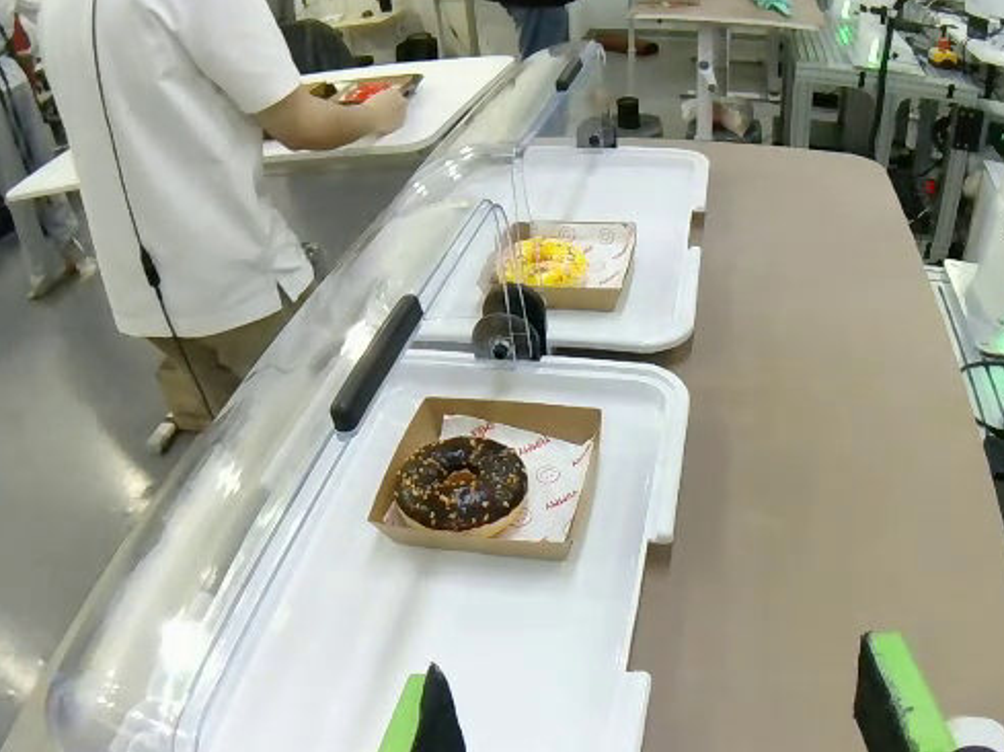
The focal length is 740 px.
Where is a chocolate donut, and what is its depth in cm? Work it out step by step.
Pixel: (458, 485)
Opposite edges: (398, 477), (527, 492)
Size in the image = √((527 - 398)² + (492 - 477)²) = 130 px
Actual size ≈ 9.2 cm
Distance from the camera = focal length · actual size / size in the image = 740 · 9.2 / 130 = 52.4 cm
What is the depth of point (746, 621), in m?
0.46
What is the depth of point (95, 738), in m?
0.25
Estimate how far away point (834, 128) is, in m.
2.90
